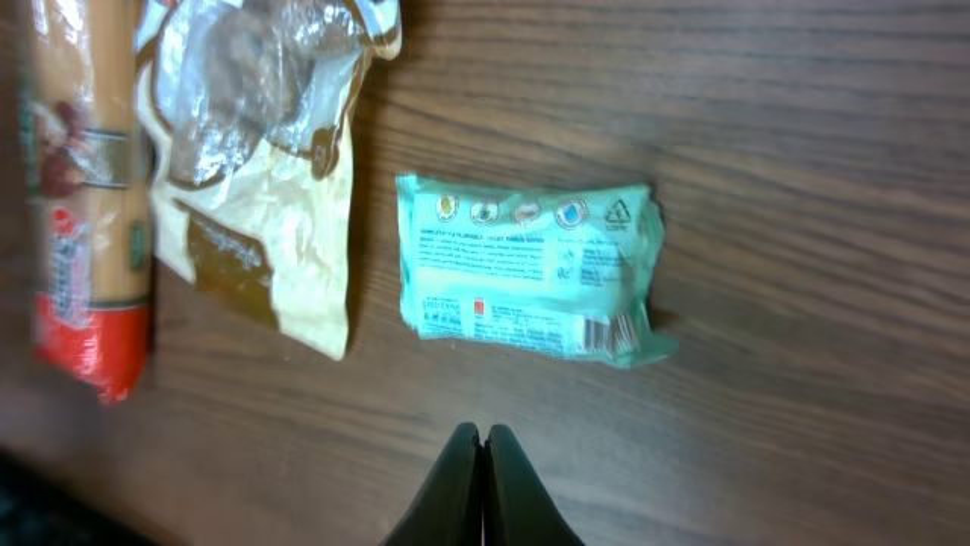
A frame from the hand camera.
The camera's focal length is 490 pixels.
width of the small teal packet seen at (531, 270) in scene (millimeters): 67
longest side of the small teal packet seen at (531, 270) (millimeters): 109
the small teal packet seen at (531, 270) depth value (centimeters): 20.0
